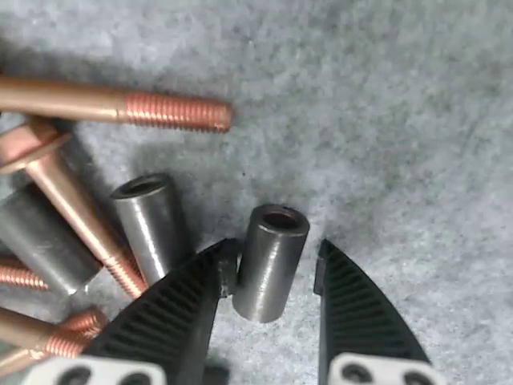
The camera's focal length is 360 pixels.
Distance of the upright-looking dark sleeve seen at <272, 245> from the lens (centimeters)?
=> 10.2 centimeters
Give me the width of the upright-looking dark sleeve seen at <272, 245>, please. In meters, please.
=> 0.017 meters
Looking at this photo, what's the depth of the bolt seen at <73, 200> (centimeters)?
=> 10.6 centimeters
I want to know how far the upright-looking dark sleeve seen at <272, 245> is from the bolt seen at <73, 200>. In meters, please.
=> 0.060 meters
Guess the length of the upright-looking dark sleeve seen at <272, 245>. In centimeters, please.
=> 3.8 centimeters
